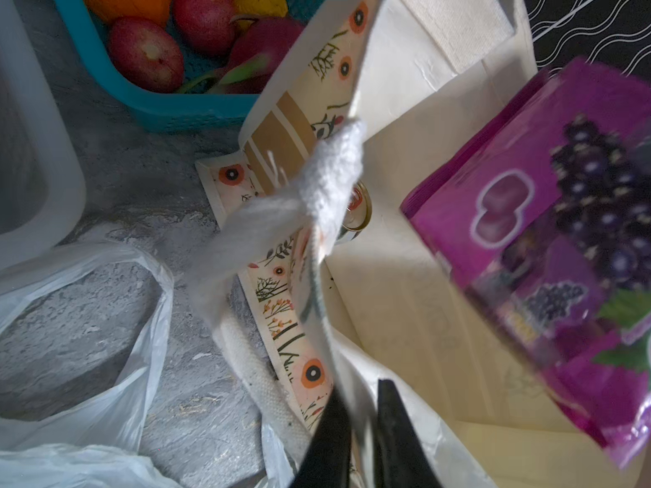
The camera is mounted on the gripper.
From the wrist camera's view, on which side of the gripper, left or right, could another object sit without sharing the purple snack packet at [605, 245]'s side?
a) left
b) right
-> a
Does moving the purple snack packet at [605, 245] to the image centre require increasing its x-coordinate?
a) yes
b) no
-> b
